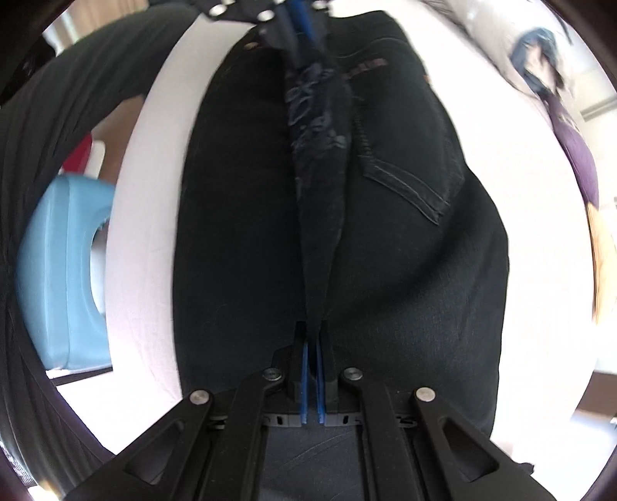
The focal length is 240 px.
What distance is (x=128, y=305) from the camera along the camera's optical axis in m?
0.144

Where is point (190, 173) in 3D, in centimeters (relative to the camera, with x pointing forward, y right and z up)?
(14.5, -8.4, 6.7)

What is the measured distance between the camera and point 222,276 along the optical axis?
14.3 centimetres

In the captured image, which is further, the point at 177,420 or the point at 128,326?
the point at 128,326

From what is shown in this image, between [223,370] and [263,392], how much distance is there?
86mm

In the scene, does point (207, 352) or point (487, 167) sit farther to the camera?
point (487, 167)

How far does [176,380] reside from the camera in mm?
146

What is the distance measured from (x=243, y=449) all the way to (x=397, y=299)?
0.121 meters

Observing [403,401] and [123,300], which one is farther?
[123,300]

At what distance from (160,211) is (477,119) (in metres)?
0.414

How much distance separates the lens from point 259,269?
0.139 metres

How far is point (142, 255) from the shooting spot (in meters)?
0.147

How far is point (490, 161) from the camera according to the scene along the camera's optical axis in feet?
0.745

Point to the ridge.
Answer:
(319,153)

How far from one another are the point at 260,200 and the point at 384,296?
0.096 metres

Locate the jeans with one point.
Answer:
(405,269)

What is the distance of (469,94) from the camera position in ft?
0.772

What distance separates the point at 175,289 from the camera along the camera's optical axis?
0.148 m

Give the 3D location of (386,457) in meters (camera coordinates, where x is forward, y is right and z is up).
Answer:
(0.041, 0.019, -0.046)
